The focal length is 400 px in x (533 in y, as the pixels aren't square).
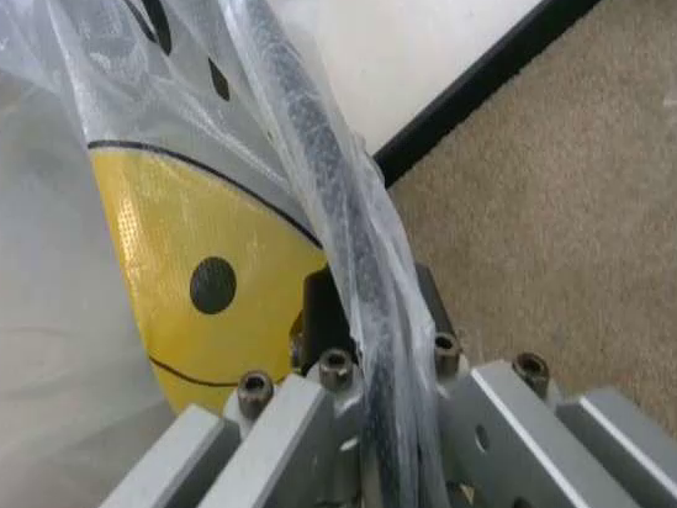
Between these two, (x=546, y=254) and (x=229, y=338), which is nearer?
(x=229, y=338)

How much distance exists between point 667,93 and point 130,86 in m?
0.52

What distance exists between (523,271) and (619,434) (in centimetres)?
40.9

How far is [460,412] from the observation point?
87 mm

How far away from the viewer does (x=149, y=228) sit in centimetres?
12.2

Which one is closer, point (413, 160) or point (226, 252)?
point (226, 252)

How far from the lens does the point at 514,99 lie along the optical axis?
521mm

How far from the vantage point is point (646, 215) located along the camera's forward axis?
41.1 centimetres

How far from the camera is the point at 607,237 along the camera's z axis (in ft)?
1.39

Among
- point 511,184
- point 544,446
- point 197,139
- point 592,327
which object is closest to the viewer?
point 544,446

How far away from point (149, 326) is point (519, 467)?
11.1 cm

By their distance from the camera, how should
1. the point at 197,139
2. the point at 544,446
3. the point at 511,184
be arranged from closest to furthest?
1. the point at 544,446
2. the point at 197,139
3. the point at 511,184

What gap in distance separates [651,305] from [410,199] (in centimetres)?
26.4

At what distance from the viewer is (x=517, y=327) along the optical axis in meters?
0.43

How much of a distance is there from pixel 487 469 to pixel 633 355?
1.265ft

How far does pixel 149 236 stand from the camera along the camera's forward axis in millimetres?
123

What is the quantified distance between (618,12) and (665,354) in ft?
1.01

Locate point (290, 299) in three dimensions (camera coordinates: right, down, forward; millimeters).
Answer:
(-16, 11, 135)

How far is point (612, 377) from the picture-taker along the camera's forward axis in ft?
1.25

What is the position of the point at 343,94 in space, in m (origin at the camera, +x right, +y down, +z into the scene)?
(0.005, -0.136, 0.455)

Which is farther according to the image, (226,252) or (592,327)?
(592,327)

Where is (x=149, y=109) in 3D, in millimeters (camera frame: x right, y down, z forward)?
(-58, -33, 119)

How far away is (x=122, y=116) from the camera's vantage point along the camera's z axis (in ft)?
0.39
